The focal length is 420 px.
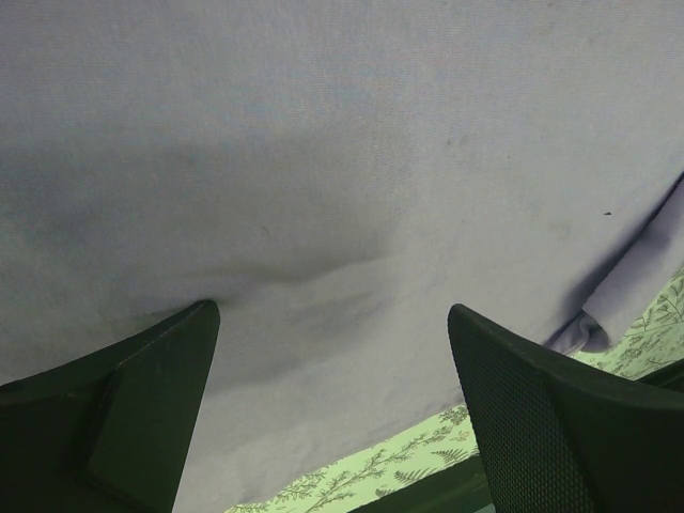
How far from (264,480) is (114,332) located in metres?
0.132

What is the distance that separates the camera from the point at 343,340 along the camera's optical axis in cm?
18.7

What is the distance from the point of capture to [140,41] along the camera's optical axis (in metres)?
0.099

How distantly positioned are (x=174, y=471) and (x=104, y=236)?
0.225 feet

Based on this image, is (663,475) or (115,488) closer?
(663,475)

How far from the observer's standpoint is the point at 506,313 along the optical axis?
230 mm

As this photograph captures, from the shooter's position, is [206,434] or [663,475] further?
[206,434]

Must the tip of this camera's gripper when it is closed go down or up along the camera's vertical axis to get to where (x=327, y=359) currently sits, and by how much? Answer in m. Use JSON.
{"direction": "down", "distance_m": 0.027}

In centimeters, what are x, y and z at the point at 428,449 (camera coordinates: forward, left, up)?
(28.9, -6.6, -13.1)

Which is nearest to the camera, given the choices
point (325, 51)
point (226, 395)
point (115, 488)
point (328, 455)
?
point (115, 488)

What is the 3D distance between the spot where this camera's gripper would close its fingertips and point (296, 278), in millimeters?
18

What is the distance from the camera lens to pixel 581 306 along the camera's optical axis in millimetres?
263

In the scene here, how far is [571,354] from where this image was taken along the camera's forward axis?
0.946ft

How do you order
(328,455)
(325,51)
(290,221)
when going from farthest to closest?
(328,455), (290,221), (325,51)

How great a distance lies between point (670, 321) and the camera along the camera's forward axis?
34.4 cm

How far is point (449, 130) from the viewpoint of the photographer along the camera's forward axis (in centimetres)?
14.7

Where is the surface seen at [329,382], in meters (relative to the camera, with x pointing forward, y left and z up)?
(0.200, 0.002, -0.058)

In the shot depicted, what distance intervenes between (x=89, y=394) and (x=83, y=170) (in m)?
0.063

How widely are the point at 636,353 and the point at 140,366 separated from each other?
0.403 metres

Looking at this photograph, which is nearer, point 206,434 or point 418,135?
point 418,135

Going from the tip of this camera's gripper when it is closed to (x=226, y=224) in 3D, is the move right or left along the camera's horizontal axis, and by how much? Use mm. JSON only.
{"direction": "left", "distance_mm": 33}

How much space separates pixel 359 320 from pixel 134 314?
90 mm

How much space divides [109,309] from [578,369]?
0.132 meters

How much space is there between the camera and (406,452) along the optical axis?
278 mm

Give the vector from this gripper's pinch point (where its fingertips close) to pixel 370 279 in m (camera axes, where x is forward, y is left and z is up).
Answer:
(0.022, -0.016, 0.010)

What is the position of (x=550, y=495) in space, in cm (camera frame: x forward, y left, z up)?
(8.0, -4.2, -4.5)

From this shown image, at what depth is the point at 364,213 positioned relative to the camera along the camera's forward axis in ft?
0.499
